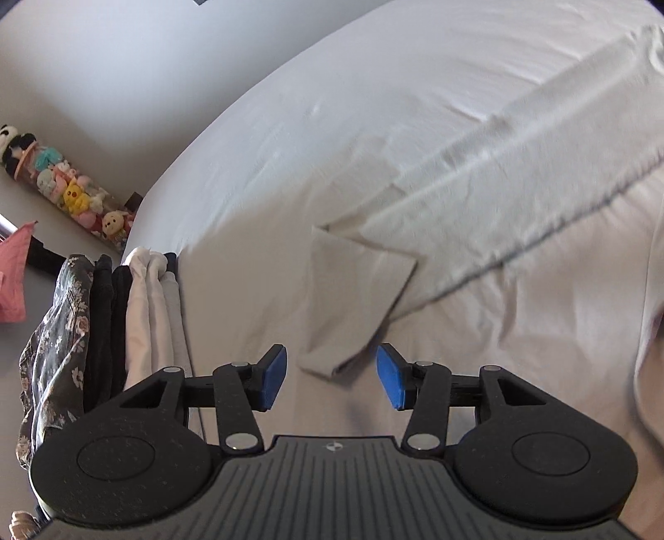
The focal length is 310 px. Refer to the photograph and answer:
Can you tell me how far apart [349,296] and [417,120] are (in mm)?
226

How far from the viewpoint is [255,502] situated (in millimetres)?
42

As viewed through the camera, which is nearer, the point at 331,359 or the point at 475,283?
the point at 475,283

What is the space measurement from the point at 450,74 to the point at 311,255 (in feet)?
1.04

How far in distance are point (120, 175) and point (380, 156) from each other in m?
1.87

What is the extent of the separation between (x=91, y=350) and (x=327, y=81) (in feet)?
1.95

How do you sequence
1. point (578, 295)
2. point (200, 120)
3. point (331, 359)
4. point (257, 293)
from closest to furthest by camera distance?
point (578, 295) → point (331, 359) → point (257, 293) → point (200, 120)

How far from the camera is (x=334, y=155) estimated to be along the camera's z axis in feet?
1.22

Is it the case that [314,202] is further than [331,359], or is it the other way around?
[314,202]

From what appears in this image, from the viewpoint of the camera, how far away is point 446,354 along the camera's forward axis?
19.3 centimetres

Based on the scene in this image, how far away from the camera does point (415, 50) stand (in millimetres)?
431

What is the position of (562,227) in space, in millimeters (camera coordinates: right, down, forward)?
(169, -35, 184)

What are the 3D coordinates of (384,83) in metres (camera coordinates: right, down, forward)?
(0.076, -0.294, 0.411)

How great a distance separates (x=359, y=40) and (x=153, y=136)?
1.42 meters

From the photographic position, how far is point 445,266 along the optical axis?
0.734ft

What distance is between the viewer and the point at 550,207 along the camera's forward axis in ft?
0.64

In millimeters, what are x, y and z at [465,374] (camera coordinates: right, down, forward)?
(84, 64, 180)

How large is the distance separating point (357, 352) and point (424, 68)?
0.42m

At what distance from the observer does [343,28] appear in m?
0.76

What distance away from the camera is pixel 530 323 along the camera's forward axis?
172 mm

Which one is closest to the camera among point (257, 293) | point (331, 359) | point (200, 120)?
point (331, 359)

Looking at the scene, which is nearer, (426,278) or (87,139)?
(426,278)

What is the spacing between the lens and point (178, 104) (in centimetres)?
139.4
